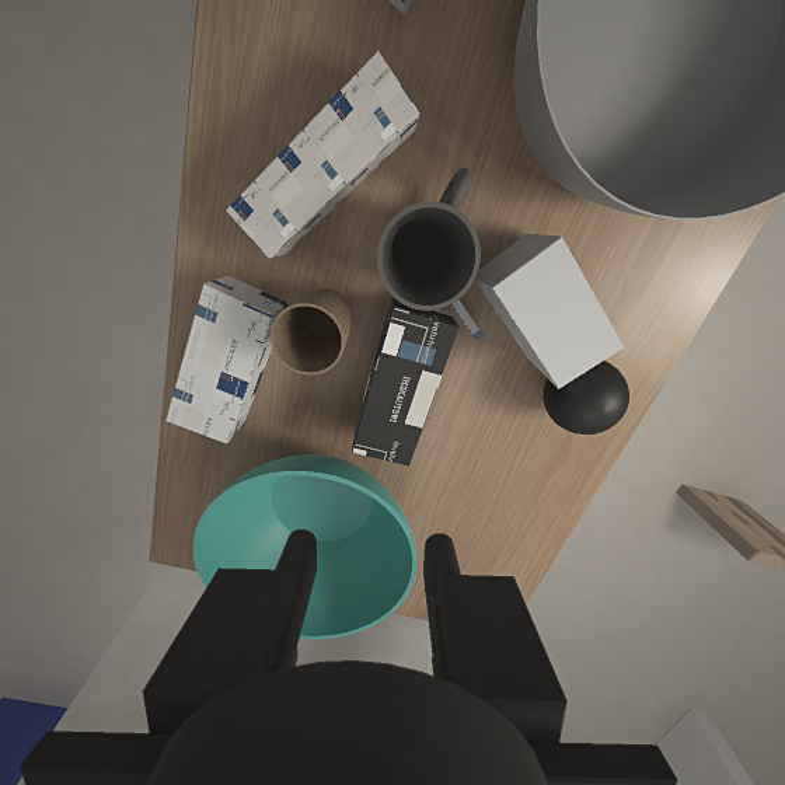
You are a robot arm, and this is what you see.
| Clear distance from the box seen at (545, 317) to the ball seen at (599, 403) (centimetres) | 1 centimeter |
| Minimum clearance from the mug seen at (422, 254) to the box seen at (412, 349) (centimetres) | 1 centimeter |
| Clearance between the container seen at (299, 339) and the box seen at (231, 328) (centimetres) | 1 centimeter |
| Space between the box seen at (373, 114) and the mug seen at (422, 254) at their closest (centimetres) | 4 centimeters |
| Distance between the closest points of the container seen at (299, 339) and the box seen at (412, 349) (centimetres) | 3 centimeters |
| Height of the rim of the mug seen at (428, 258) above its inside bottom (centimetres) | 9 centimeters |
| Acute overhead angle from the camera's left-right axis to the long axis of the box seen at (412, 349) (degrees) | 74 degrees |
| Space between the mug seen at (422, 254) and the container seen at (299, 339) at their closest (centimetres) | 4 centimeters |
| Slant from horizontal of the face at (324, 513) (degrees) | 0 degrees |
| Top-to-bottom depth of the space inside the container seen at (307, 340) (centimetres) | 9 centimeters |
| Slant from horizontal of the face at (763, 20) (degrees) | 0 degrees |
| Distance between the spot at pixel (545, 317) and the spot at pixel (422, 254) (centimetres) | 13 centimeters |
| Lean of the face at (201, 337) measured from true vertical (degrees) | 90 degrees |
